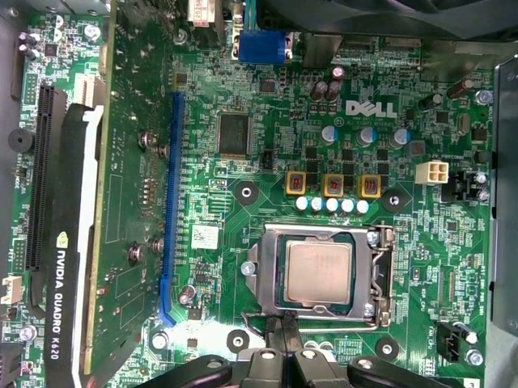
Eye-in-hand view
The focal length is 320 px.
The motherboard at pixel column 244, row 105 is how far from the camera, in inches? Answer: 6.5 inches
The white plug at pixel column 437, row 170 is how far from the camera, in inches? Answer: 5.9 inches
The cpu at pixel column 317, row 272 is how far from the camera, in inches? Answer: 6.2 inches
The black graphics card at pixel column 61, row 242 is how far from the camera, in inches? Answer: 3.6 inches
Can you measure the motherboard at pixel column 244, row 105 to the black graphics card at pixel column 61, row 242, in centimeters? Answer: 10.7 centimeters
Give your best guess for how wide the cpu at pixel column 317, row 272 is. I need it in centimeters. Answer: 3.2 centimeters
